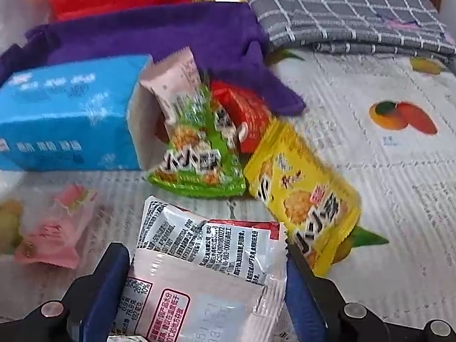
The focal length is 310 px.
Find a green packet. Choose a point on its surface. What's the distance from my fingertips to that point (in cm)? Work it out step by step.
Where the fingertips would meet: pixel (206, 256), depth ≈ 12.9 cm
Green packet: pixel (199, 166), depth ≈ 20.4 cm
Forward = object depth − fingertip depth = 20.4 − 12.9 = 7.5 cm
Right of the fingertips ≈ -0.5 cm
Down from the fingertips ≈ -4.0 cm
Total distance = √(forward² + right² + down²) = √(7.5² + (-0.5)² + (-4.0)²) = 8.5 cm
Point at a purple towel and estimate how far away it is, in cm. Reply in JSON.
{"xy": [224, 35], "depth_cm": 37.8}
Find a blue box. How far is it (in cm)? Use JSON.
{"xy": [79, 114], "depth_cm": 20.4}
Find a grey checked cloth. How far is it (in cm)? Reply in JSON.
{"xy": [335, 1], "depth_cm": 38.0}
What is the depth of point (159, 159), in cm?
24.7
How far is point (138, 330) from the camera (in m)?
0.089
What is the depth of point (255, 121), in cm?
22.3
